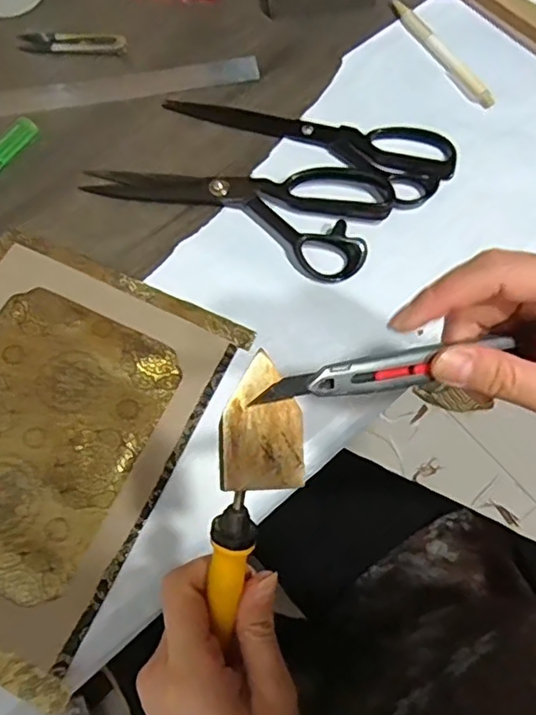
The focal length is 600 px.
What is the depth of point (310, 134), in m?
0.495
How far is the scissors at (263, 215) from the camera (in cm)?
48.1
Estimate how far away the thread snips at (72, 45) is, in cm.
54.4
